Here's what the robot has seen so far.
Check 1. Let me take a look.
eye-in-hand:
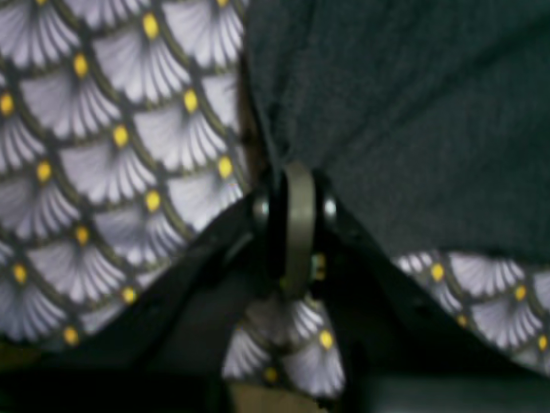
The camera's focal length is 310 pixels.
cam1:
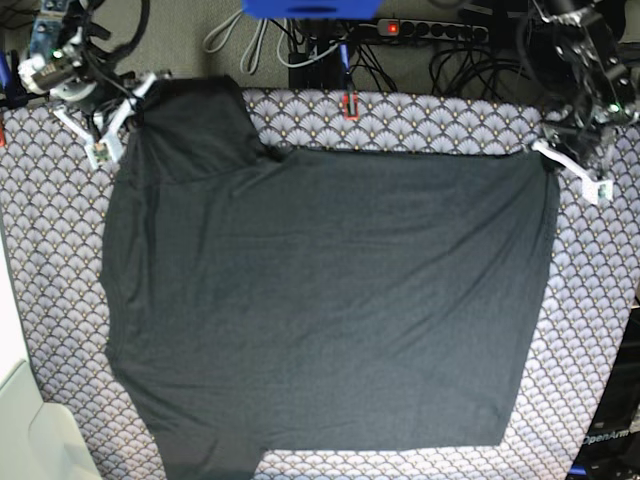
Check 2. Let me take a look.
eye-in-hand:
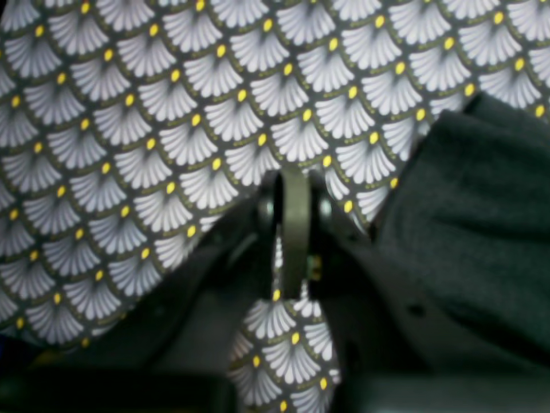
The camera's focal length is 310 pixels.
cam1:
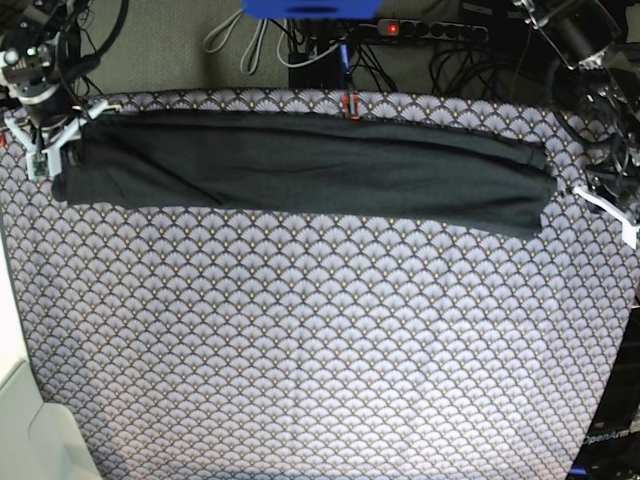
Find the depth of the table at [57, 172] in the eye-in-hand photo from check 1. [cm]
11.3
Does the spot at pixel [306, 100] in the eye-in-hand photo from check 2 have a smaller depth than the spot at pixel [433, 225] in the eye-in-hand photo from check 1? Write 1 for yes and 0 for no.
0
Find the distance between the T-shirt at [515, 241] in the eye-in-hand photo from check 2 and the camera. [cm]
15.3
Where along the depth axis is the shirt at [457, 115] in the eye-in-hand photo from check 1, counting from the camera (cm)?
12.0
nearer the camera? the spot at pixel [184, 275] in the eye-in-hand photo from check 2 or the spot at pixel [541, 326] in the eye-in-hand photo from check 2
spot at pixel [184, 275] in the eye-in-hand photo from check 2
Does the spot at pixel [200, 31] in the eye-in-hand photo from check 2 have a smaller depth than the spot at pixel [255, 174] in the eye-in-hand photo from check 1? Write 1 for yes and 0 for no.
0
